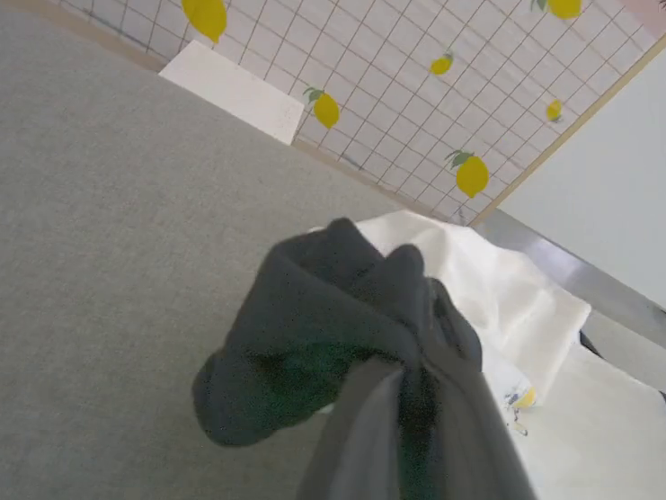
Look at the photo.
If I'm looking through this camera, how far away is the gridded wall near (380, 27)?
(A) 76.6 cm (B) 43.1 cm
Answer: (A) 76.6 cm
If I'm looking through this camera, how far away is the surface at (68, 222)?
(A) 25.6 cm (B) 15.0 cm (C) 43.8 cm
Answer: (A) 25.6 cm
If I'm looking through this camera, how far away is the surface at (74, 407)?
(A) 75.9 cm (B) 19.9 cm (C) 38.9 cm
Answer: (B) 19.9 cm
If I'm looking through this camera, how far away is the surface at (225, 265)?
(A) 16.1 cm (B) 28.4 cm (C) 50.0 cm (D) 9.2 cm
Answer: (B) 28.4 cm
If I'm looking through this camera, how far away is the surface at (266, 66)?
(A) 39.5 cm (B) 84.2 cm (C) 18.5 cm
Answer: (B) 84.2 cm
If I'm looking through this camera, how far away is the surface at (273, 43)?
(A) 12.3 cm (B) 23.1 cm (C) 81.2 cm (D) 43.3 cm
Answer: (C) 81.2 cm
